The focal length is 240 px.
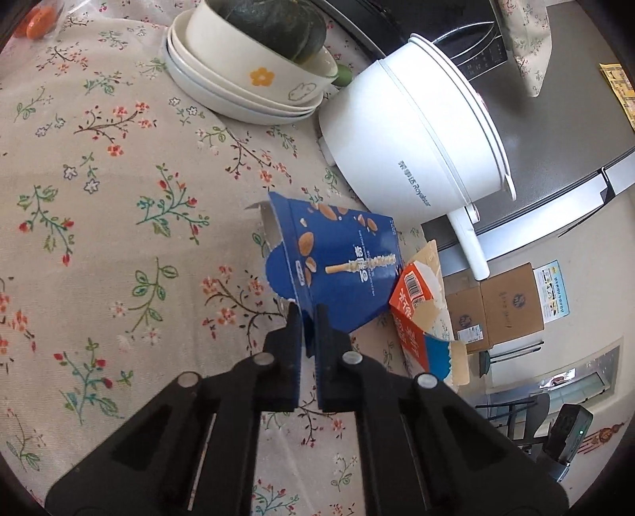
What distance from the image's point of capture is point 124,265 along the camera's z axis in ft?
0.32

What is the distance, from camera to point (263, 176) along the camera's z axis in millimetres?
186

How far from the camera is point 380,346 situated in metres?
0.22

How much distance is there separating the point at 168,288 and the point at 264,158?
131 mm

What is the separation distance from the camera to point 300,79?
151mm

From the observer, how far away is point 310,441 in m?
0.13

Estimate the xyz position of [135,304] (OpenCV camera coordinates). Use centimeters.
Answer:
(-8.4, 2.7, 9.6)

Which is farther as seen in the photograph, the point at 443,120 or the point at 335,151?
the point at 335,151

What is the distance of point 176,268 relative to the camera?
118 mm

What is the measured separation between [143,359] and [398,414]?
11.0 cm

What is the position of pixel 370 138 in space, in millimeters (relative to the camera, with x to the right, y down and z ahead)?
(64, -111, 220)

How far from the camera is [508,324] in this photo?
31.48 inches

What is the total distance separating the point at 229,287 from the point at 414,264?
18.9cm

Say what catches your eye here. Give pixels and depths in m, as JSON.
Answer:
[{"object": "flowered tablecloth", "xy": [118, 198], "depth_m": 0.103}, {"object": "flattened blue snack box", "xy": [337, 253], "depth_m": 0.163}]

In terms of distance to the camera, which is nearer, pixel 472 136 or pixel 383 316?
pixel 472 136

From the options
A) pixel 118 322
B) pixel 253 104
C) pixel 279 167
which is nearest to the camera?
pixel 118 322

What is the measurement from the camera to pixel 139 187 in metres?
0.11

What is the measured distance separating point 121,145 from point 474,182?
0.31 meters
